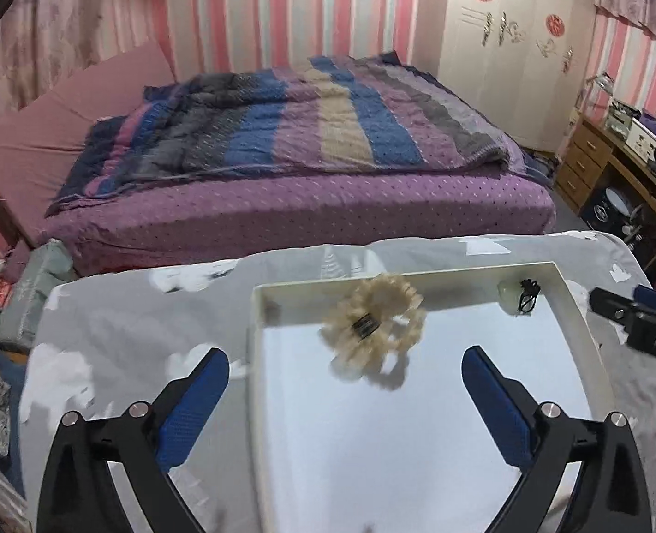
Give me the direct distance from the spot at (312, 317) to the cream scrunchie near (374, 330). In metres, please. A rough figure will do.
=> 0.06
Has the spot at (391, 440) got more than 0.11 m of space between it and the camera? Write 1 for yes and 0 for no.
=> 1
Which is at a greater distance from the camera, the cream scrunchie near (374, 330) or the spot at (184, 290)?
=> spot at (184, 290)
Distance between the spot at (391, 440) and the spot at (184, 290) please
In metres, please. A rough figure will do.
=> 0.24
Any idea how far the spot at (402, 103) is from the spot at (291, 134)? In metres, please. A rough figure will do.
=> 0.62
What's the range from the camera to the spot at (402, 103)? In metres, please. A rough figure will do.
=> 1.17
Estimate the camera's range to the spot at (291, 134). In metres, please. A rough figure will do.
=> 0.93
